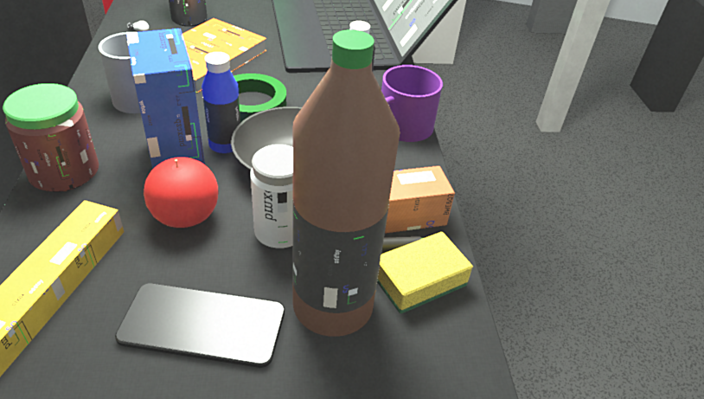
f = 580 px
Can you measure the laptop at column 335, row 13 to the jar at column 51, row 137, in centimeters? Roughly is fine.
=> 63 centimetres
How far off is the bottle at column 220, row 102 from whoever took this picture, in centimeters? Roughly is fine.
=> 75 centimetres
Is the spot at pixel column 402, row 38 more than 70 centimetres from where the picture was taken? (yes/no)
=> yes
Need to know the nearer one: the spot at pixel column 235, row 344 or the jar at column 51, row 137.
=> the spot at pixel column 235, row 344
